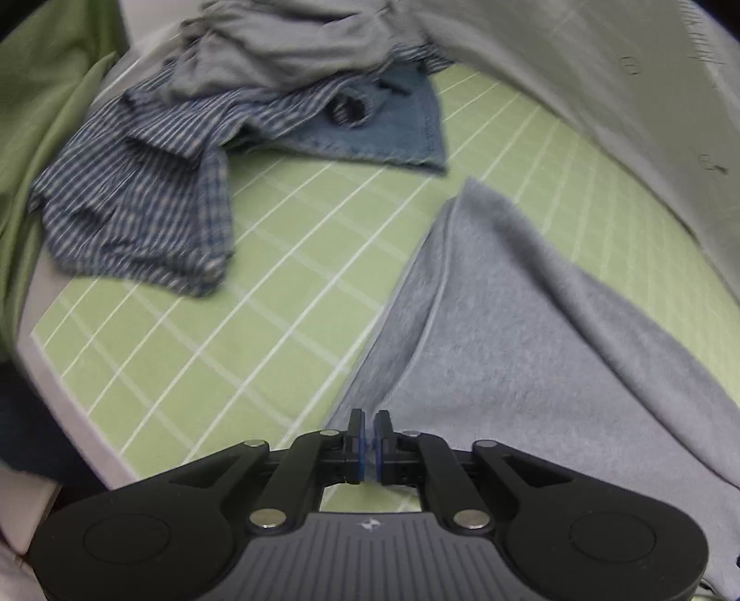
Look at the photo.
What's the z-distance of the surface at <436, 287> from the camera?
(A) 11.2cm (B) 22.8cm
B

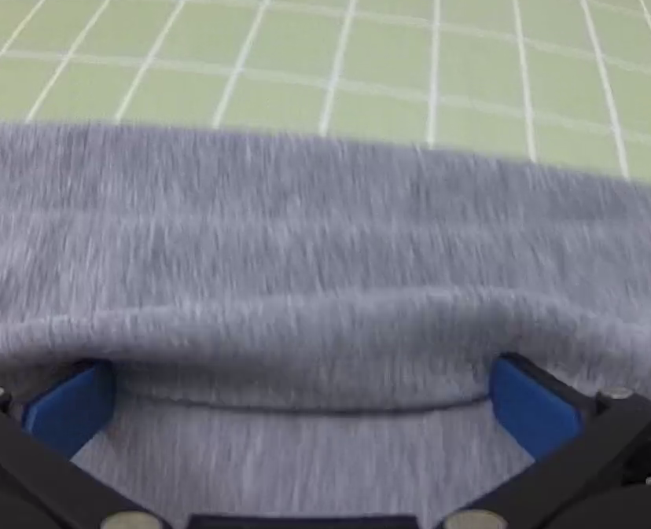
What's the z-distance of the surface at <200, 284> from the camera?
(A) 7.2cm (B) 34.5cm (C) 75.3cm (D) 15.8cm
D

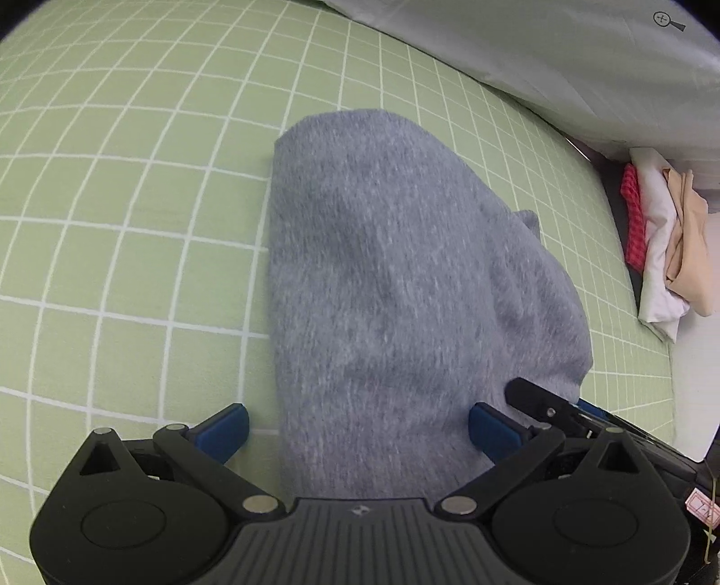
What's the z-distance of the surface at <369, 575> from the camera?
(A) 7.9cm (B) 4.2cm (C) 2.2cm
B

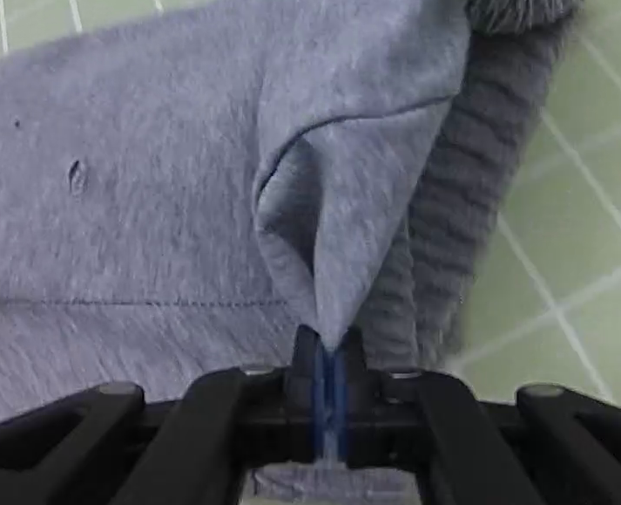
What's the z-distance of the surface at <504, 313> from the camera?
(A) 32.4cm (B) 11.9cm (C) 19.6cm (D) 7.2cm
C

